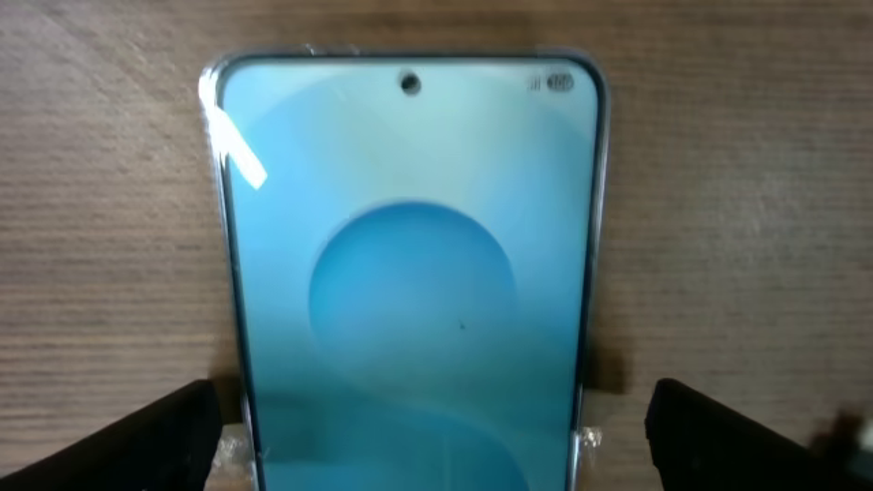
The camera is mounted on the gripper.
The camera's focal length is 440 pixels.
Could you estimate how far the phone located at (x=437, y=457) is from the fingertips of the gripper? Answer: about 1.3 centimetres
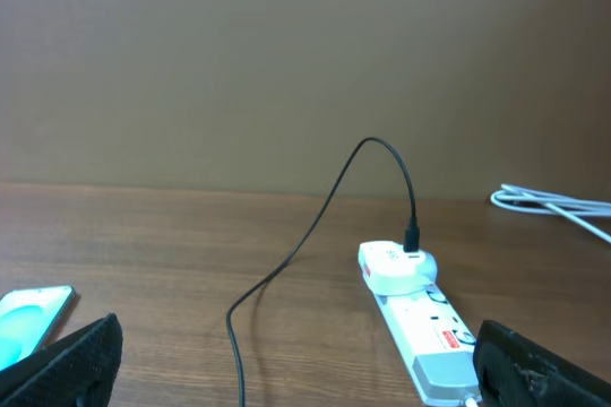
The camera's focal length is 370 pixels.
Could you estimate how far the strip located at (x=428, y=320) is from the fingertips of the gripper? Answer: about 27.8 centimetres
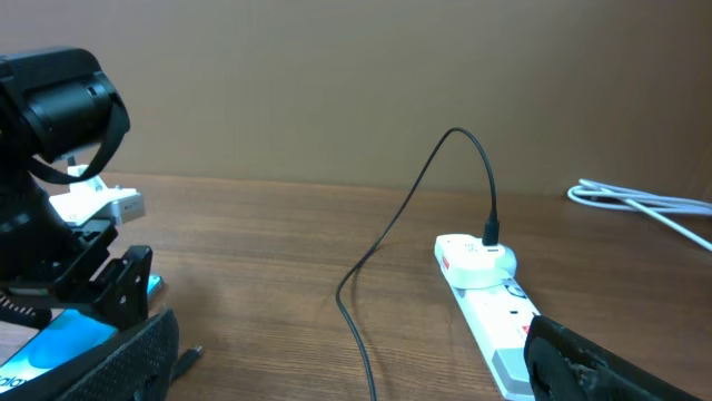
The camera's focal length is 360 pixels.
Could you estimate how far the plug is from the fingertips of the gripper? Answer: about 27.1 centimetres
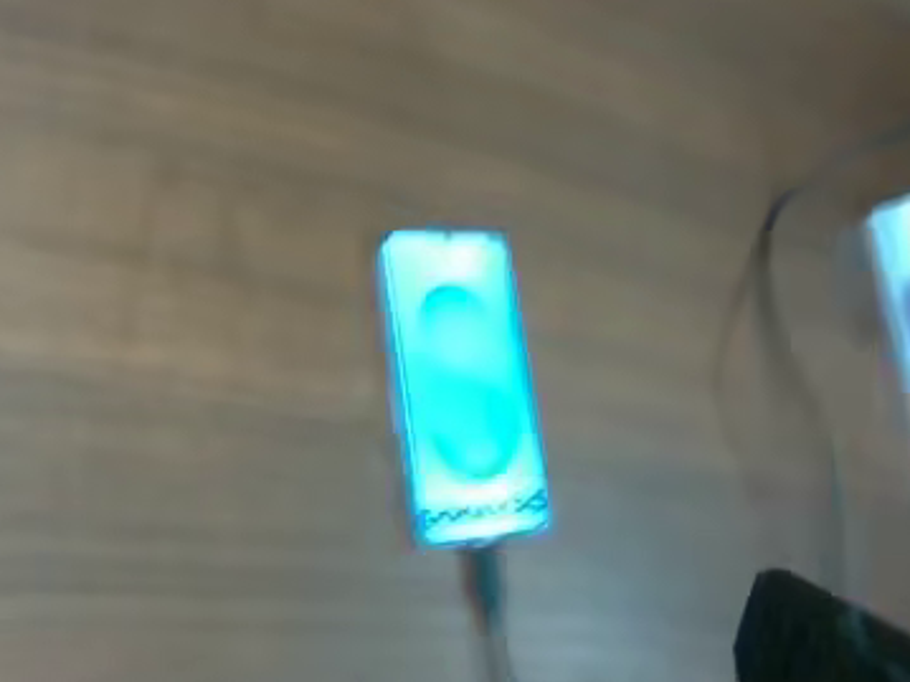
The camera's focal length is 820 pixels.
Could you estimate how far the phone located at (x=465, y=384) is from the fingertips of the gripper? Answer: about 29.9 centimetres
